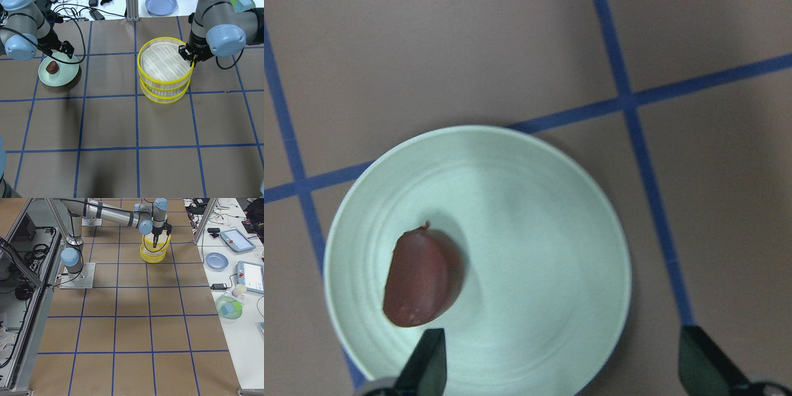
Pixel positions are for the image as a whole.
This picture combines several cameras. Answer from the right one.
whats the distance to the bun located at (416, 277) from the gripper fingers About 10.9 centimeters straight-line.
